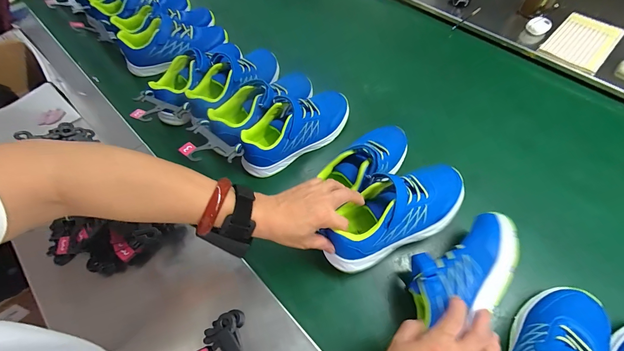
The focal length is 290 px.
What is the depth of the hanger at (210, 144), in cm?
48.0
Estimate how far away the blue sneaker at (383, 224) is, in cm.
42.1
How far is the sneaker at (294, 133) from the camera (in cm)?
53.9
